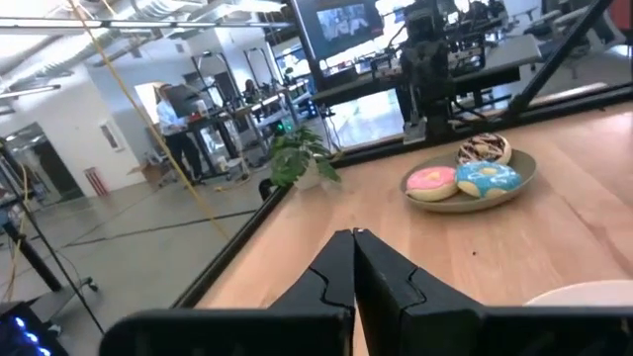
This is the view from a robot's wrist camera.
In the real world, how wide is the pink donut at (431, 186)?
6.9 centimeters
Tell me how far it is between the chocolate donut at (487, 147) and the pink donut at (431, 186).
13.3 centimeters
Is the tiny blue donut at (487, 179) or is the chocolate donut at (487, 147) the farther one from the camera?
the chocolate donut
